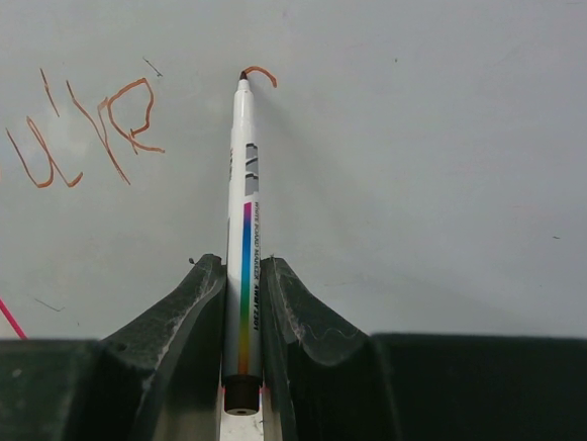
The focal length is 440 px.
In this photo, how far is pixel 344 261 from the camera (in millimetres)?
237

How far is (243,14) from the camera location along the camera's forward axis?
0.174m

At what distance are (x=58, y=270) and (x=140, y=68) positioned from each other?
0.514ft

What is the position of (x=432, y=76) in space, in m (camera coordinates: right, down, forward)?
(0.055, -0.057, 0.179)

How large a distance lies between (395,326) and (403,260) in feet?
0.157

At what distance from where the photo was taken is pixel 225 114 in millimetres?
199

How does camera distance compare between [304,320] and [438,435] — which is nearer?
[438,435]

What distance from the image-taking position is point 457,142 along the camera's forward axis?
0.193 meters

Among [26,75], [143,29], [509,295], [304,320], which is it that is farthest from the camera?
[509,295]

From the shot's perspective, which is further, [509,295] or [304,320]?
[509,295]

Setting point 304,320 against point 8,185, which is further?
point 8,185

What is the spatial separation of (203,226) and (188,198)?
0.060 feet

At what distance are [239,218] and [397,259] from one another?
0.390 feet

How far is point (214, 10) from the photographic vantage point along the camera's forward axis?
0.175 meters

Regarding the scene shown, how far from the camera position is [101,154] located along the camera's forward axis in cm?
22.1

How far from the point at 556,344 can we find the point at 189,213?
8.42 inches

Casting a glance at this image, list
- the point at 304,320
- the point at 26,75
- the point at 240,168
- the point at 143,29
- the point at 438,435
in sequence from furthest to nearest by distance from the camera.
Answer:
1. the point at 26,75
2. the point at 143,29
3. the point at 240,168
4. the point at 304,320
5. the point at 438,435

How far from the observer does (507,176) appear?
199mm

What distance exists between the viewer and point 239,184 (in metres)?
0.149

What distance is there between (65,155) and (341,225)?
152 millimetres

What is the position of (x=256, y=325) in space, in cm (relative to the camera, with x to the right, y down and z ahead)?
(-1.0, 2.7, 11.5)

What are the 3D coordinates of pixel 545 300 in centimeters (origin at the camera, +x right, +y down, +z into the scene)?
(12.7, 4.1, 23.5)

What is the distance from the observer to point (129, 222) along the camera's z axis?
0.244 meters
